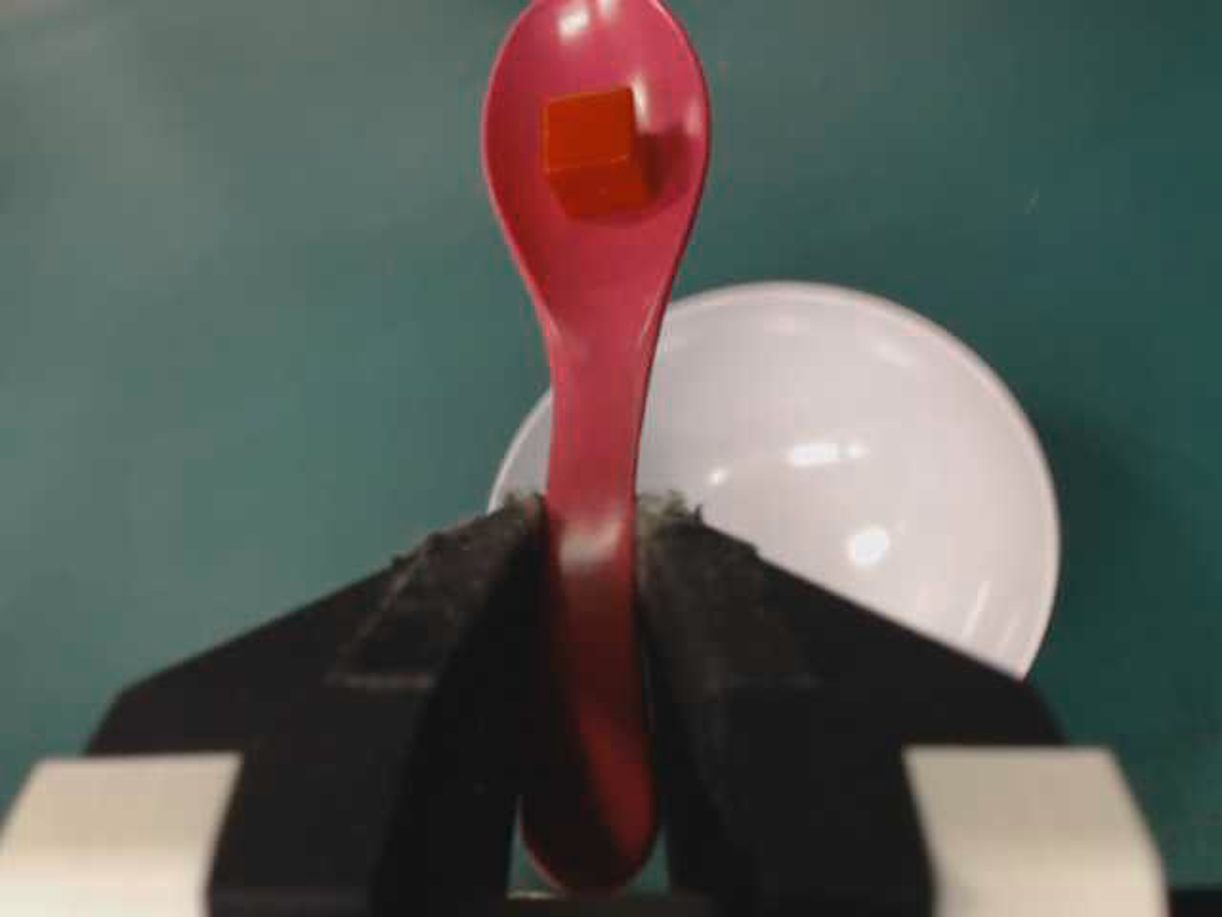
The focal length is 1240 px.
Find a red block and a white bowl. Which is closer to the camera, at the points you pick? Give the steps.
Red block: at (596, 151), depth ≈ 16.3 cm
White bowl: at (860, 461), depth ≈ 37.8 cm
Comparison: 16.3 < 37.8
Answer: red block
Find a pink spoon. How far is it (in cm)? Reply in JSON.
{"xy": [596, 287], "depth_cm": 16.6}
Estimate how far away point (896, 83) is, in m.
0.466
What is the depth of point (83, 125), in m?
0.599
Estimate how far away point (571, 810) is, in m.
0.146
